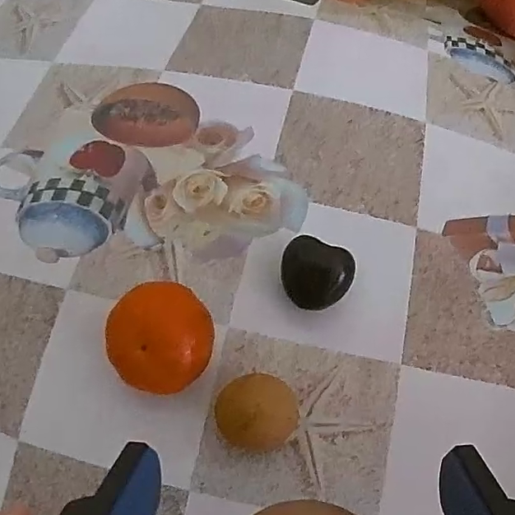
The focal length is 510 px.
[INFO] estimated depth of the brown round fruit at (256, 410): 15.7 centimeters
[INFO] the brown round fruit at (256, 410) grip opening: 2.7 centimeters
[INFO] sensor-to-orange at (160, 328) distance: 15.4 centimeters
